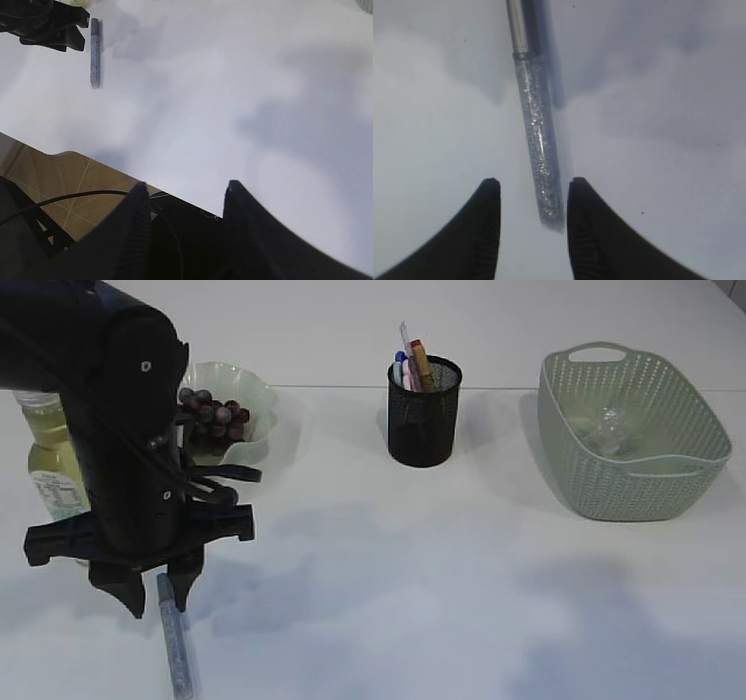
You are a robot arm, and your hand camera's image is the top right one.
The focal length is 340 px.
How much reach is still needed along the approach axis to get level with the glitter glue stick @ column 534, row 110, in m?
0.052 metres
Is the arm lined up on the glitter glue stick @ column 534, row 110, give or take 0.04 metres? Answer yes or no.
yes
